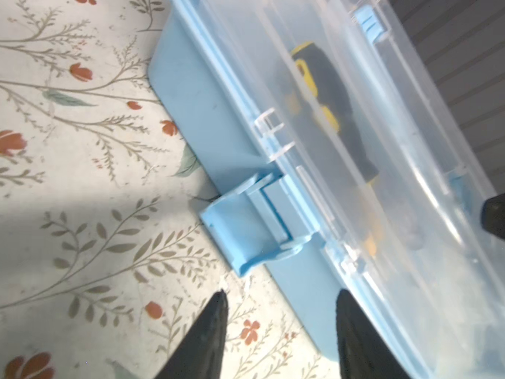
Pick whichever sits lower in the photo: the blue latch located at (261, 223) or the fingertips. the fingertips
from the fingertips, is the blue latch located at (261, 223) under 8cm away yes
